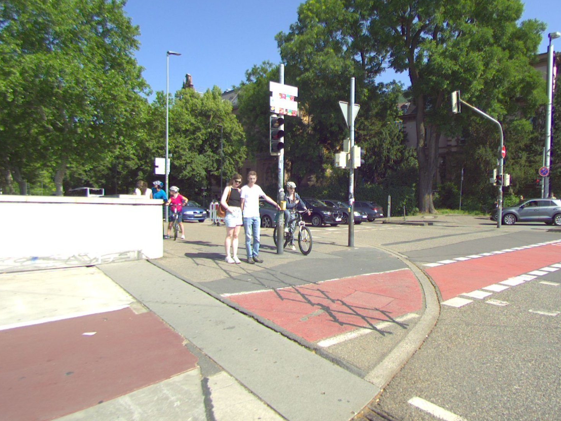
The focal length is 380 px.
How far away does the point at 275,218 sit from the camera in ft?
26.2

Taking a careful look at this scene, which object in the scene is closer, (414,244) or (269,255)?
(269,255)

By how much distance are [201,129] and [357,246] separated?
124ft

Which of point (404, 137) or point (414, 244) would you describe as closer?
point (414, 244)

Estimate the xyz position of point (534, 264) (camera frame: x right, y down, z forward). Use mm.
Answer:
(5669, 1167, 8293)

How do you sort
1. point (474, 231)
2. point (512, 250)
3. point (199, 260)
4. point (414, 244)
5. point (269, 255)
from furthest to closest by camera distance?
point (474, 231) > point (414, 244) > point (512, 250) > point (269, 255) > point (199, 260)

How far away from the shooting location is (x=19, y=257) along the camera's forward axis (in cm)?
607

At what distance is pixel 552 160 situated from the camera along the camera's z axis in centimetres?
2878

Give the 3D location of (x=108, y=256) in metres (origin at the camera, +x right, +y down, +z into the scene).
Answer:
(-2.97, 0.76, 6.81)

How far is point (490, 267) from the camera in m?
7.87

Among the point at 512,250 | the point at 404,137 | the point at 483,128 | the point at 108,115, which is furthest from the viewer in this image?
the point at 404,137

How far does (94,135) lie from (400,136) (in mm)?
30647

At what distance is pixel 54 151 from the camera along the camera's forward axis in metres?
27.4

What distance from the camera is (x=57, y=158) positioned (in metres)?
27.6

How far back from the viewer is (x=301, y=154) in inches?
1244

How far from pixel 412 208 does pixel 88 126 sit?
85.1 ft

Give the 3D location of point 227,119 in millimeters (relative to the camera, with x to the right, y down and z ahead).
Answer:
(-6995, -11676, 50852)

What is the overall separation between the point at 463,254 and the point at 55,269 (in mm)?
9196

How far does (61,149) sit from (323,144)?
22.6m

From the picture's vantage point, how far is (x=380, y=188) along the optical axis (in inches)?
1209

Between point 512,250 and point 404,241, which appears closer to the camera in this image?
point 512,250

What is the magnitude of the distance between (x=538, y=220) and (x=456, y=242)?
12.7 meters

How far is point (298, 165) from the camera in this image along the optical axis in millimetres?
32548
